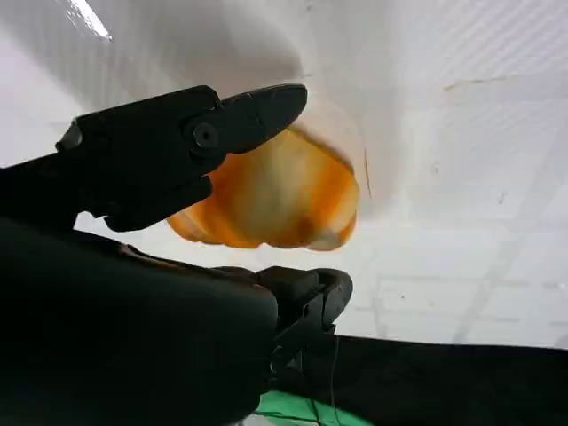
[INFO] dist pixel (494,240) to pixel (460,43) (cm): 14.4
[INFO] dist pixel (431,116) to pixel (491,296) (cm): 21.8
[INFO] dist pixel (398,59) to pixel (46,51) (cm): 15.6
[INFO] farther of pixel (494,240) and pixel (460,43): pixel (494,240)
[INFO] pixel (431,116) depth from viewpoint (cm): 14.2
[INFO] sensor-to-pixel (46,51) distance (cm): 15.9
